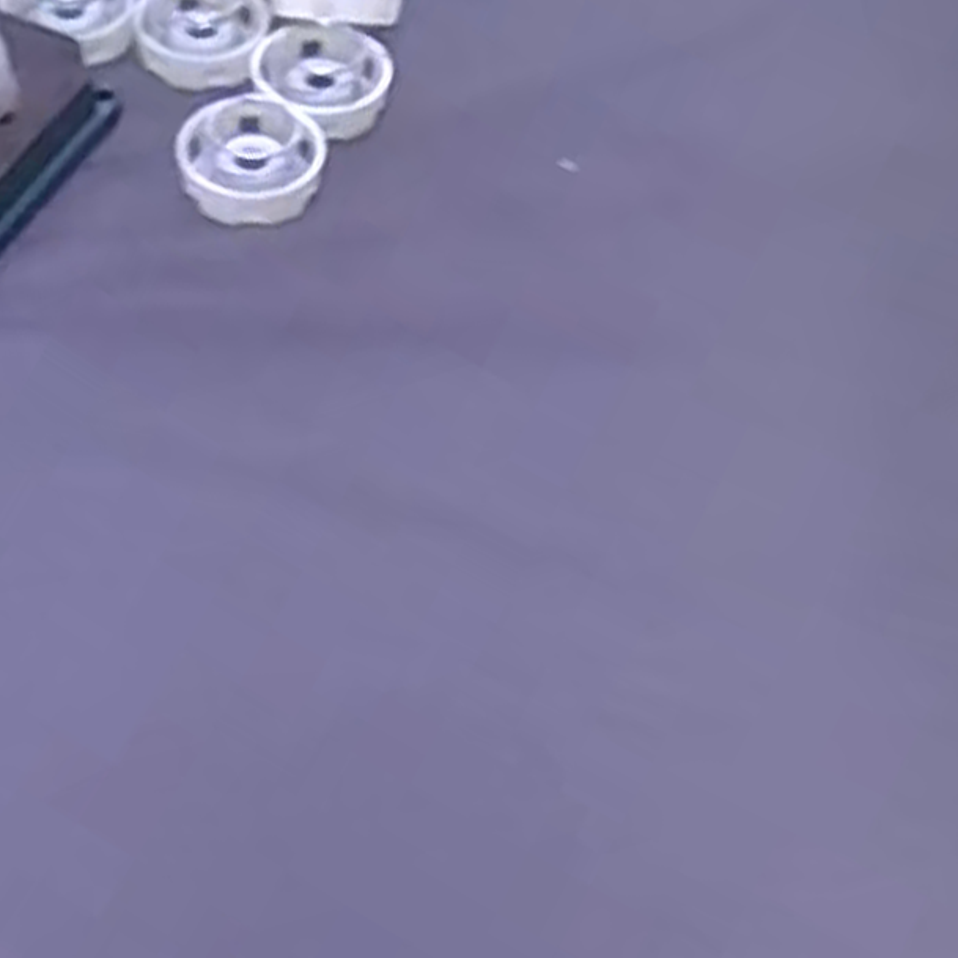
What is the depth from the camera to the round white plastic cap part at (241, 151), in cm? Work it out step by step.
Edge pixels: (174, 153), (328, 153)
True size across the line of sight ≈ 7.0 cm
Size in pixels = 328 - 174 = 154 px
Focal length ≈ 1260 px
Distance = focal length * true size / size in pixels = 1260 * 7.0 / 154 = 57.3 cm
